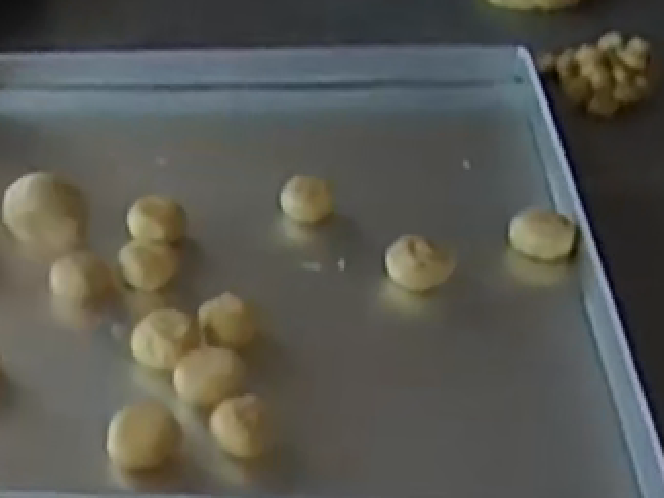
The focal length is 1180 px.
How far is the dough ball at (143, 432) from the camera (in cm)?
66.8
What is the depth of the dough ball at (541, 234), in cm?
80.1
